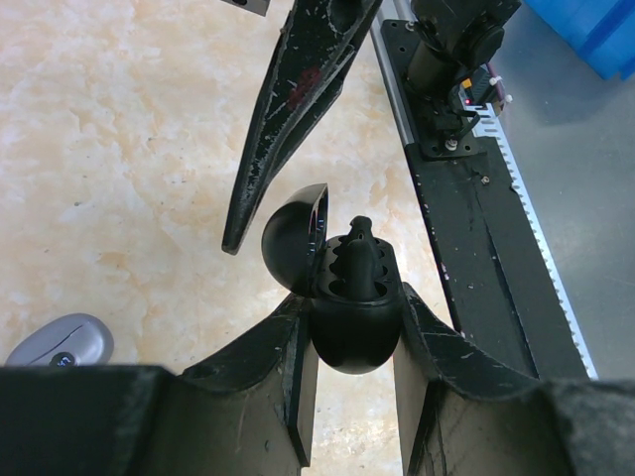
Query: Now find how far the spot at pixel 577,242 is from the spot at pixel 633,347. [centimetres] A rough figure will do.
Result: About 12 centimetres.
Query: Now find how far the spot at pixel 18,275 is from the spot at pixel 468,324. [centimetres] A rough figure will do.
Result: About 37 centimetres.
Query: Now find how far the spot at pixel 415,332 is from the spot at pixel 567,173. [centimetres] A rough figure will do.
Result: About 48 centimetres.
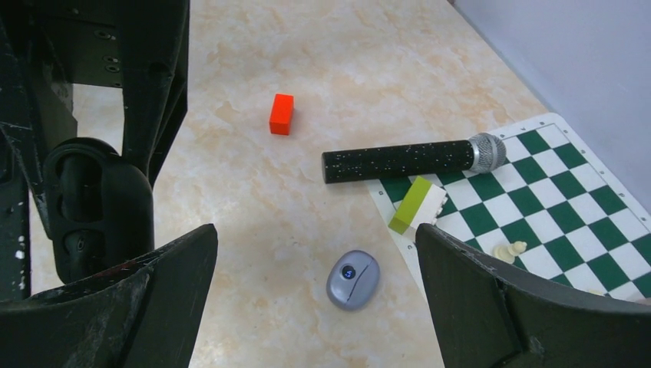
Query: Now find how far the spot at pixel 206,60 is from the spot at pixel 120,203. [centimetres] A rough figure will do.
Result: About 45 centimetres.
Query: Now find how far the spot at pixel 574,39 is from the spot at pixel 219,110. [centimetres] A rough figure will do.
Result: About 52 centimetres.
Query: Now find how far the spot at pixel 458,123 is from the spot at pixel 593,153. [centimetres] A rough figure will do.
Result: About 20 centimetres.
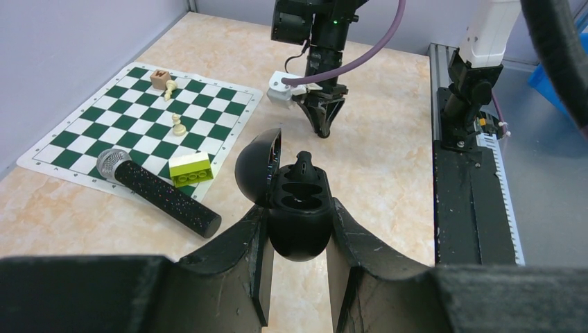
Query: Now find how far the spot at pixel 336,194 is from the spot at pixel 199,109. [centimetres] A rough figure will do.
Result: About 33 centimetres.
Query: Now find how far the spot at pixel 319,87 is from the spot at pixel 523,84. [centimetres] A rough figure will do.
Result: About 60 centimetres.
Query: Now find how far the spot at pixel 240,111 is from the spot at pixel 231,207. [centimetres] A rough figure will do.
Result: About 23 centimetres.
